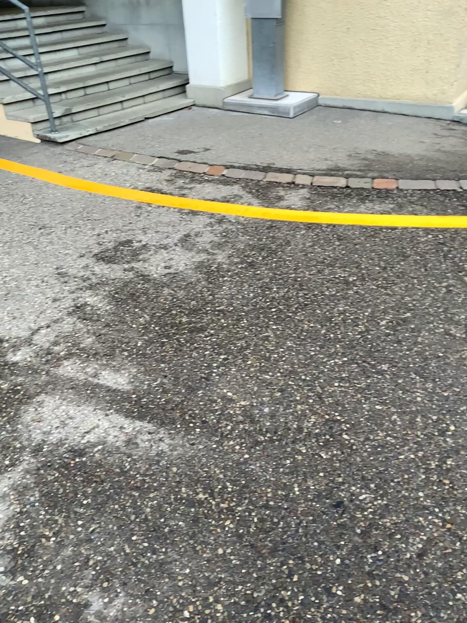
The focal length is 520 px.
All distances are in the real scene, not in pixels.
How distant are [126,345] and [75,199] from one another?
179 centimetres

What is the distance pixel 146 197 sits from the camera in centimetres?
364

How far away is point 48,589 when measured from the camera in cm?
142

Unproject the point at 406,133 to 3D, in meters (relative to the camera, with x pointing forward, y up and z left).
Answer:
(4.78, 1.58, -1.61)

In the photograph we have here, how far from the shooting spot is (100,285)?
2.70 metres

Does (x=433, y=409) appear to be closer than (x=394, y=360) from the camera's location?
Yes

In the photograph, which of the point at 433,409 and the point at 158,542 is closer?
the point at 158,542

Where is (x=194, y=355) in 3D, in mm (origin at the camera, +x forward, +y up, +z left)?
(2227, -218, 164)

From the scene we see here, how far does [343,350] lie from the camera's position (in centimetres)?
223

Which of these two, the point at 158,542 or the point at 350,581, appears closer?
the point at 350,581

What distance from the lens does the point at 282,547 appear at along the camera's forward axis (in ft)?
4.92

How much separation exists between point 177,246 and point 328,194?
3.99 ft

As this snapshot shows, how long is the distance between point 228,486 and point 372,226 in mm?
2071

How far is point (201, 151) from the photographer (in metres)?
4.43

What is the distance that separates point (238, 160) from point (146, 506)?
316 centimetres

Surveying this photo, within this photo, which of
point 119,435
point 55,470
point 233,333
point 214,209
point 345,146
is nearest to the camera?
point 55,470

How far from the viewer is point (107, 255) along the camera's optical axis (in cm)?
297

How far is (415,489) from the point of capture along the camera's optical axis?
64.5 inches

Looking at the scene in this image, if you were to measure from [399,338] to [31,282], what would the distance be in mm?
1884

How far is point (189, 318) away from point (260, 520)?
42.9 inches

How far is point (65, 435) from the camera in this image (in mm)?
1872

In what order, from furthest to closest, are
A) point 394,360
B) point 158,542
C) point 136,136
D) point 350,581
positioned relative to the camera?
point 136,136 → point 394,360 → point 158,542 → point 350,581

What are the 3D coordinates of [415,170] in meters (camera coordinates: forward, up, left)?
(3.94, 1.03, -1.40)
